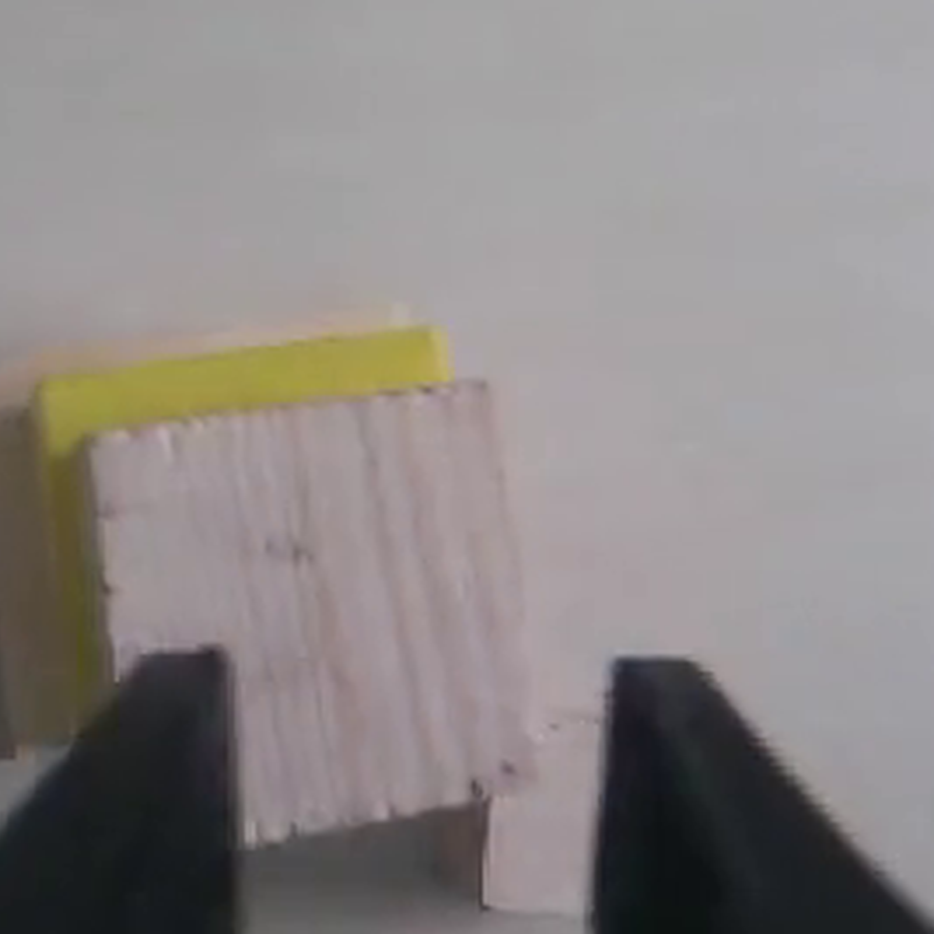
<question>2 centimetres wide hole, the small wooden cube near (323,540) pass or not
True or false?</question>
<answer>false</answer>
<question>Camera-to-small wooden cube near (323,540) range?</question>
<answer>19.8 centimetres</answer>
